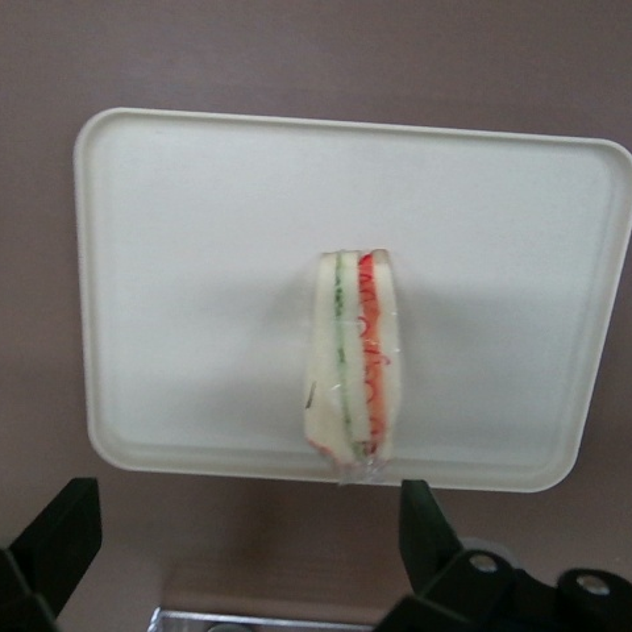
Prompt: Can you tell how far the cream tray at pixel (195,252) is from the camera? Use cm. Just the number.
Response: 36.3

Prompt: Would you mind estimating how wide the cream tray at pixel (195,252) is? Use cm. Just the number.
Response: 26.7

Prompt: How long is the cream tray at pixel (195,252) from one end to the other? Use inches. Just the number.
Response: 15.1

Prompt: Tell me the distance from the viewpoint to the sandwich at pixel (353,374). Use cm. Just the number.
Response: 30.7

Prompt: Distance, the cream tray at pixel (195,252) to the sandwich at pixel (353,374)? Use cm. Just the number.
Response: 14.4

